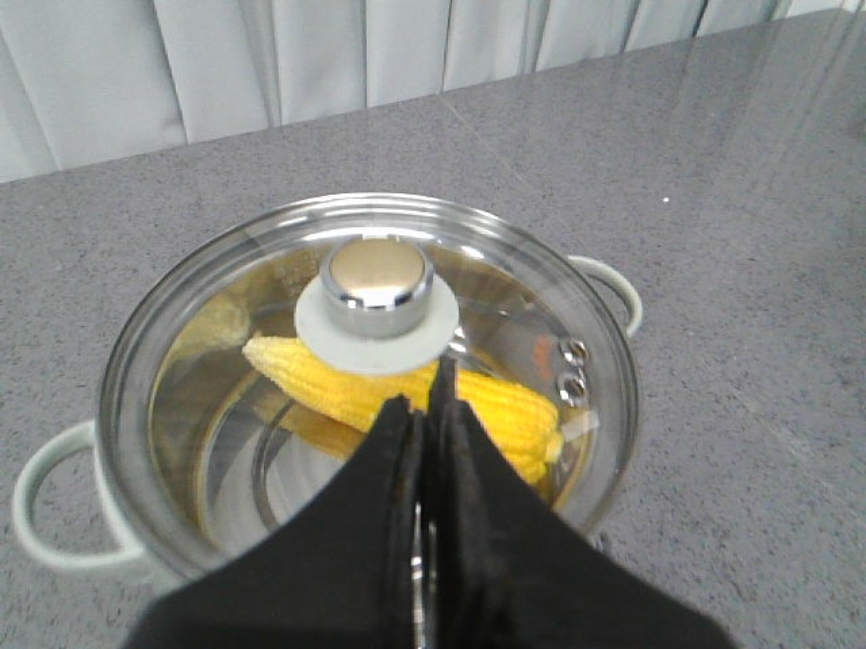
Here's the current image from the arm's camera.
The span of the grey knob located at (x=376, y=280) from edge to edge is 1.6in.
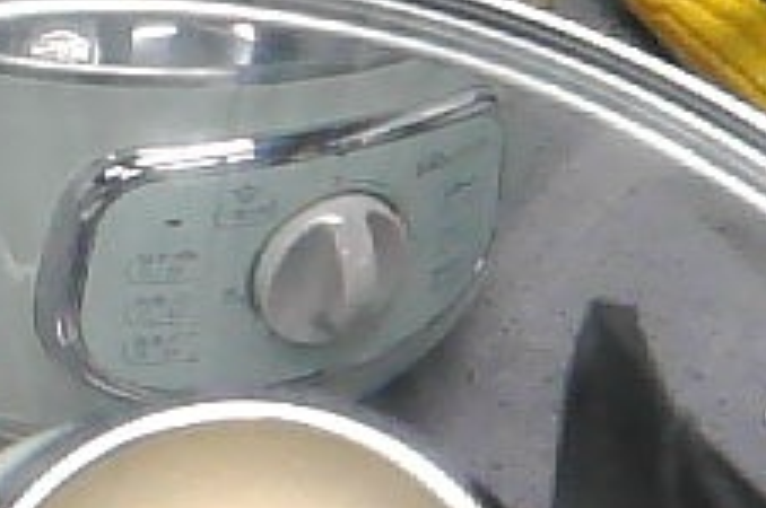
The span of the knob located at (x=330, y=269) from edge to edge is 1.5in.
